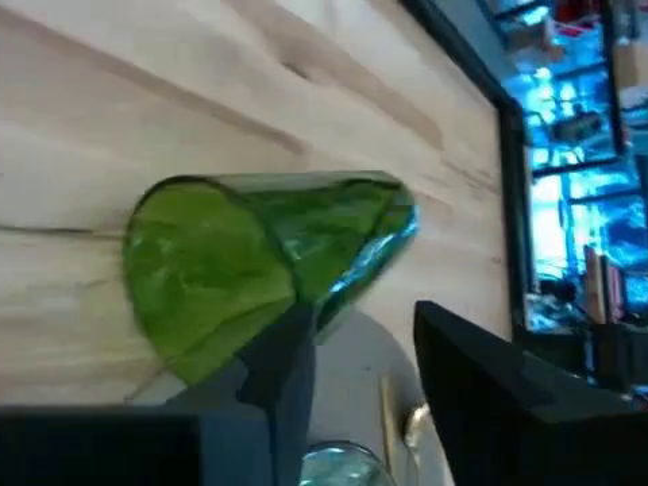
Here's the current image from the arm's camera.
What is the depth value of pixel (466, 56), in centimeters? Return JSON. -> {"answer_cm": 53.3}
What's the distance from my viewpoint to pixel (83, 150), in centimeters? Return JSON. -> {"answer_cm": 18.2}
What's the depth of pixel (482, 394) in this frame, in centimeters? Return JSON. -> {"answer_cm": 7.0}
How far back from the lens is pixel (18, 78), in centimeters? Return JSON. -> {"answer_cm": 16.6}
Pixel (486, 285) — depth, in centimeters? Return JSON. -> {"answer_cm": 55.1}
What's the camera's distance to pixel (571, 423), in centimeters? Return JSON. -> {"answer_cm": 5.1}
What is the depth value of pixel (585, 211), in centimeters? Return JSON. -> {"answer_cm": 320.7}
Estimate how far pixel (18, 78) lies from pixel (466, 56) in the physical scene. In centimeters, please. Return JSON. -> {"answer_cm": 49.7}
